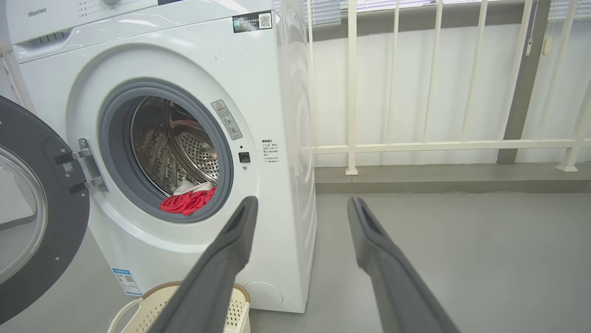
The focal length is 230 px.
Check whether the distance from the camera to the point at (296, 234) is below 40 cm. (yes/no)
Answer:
no
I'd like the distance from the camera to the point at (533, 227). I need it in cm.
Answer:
85.5 cm
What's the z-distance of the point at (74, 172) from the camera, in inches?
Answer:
20.0 in
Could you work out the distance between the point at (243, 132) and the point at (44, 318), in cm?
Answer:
90.4 cm
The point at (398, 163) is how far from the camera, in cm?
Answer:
143.7 cm
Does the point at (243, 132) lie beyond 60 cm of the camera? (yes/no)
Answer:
no
